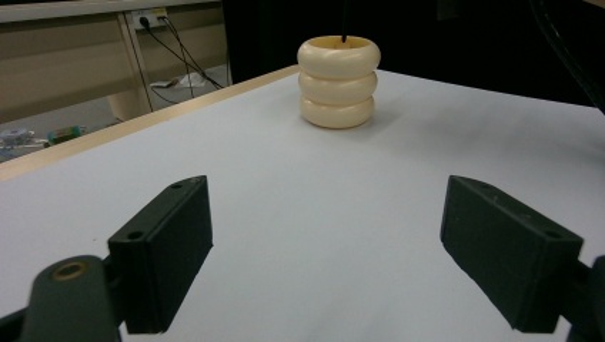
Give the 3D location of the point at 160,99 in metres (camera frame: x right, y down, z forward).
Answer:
(-0.787, -0.400, 1.709)

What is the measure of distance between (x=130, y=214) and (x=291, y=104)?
289 mm

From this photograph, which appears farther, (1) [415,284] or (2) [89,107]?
(2) [89,107]

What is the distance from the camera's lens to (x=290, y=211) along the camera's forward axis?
275 millimetres

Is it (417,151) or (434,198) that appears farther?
(417,151)

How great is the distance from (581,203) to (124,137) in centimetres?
50.0

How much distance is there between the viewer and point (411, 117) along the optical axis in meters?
0.443

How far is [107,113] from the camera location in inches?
79.28

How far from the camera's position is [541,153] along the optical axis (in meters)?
0.360

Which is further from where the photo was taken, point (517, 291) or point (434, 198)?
point (434, 198)

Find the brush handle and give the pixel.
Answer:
(344, 17)

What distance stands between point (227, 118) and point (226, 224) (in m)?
0.218

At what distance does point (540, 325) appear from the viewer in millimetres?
71

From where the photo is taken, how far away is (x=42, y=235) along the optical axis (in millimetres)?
248

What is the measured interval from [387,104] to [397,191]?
22.4cm

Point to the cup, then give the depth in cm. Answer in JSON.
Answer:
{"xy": [337, 86], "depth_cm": 37.0}

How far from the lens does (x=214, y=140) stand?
0.385 metres

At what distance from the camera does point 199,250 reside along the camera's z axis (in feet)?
0.299

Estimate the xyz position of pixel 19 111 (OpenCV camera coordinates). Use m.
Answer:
(-1.165, -0.244, 1.264)
